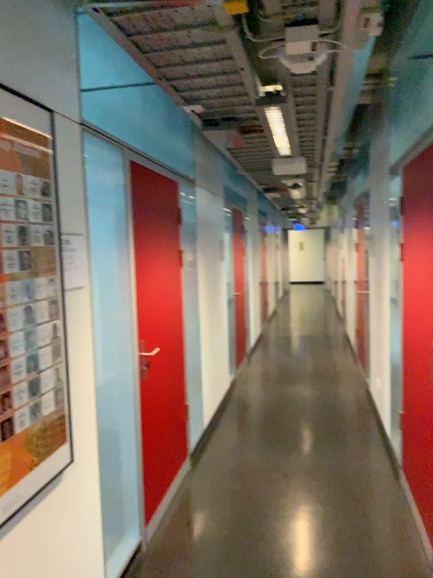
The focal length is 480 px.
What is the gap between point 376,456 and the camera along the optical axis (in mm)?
3678

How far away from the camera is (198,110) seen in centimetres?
242

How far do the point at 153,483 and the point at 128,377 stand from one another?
2.49 ft

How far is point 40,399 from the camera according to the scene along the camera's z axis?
161 centimetres

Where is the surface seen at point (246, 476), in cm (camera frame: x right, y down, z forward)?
(21, 137, 343)

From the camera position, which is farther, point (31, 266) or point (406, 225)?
point (406, 225)

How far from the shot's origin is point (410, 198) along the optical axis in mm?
2666

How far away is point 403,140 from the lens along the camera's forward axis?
3.59 m

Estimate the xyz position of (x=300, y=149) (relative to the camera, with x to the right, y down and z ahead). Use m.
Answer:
(0.55, -0.87, 3.15)

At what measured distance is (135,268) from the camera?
258 centimetres

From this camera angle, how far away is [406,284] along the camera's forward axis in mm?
2846

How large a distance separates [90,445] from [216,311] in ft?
9.16

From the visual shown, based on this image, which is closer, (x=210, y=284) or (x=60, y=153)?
(x=60, y=153)

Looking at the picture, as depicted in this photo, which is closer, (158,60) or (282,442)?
(158,60)

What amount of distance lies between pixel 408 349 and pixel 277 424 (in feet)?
6.29

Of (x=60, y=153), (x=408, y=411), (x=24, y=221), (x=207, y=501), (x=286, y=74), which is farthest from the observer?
(x=207, y=501)

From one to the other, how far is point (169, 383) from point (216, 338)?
160cm

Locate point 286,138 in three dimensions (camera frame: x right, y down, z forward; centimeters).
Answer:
(40, -82, 273)

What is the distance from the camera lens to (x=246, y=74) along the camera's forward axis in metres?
1.92

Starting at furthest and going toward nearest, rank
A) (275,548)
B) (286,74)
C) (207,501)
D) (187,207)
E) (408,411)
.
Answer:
1. (187,207)
2. (207,501)
3. (408,411)
4. (275,548)
5. (286,74)

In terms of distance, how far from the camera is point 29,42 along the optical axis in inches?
63.8

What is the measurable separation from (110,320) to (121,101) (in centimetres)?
227

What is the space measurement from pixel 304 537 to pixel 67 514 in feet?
4.85
